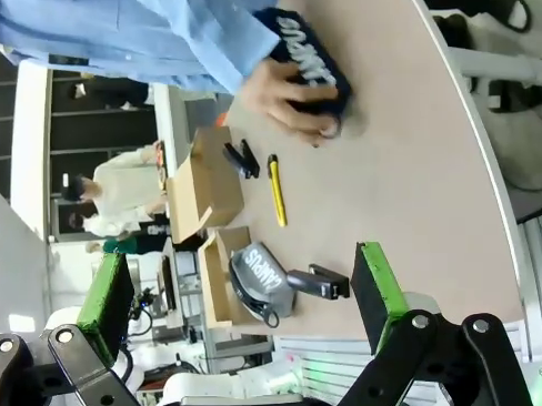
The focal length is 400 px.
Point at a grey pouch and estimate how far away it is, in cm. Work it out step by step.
Pixel: (259, 284)
Edge pixels: (241, 300), (281, 268)
Span in the image = √((281 − 241)² + (300 − 268)²) = 51 px
True span ≈ 10.3 cm
Depth = focal length × true span ÷ span in the image = 400 × 10.3 ÷ 51 = 80.8 cm
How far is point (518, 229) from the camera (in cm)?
28.5
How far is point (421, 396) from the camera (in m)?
0.55
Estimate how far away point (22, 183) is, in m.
5.75
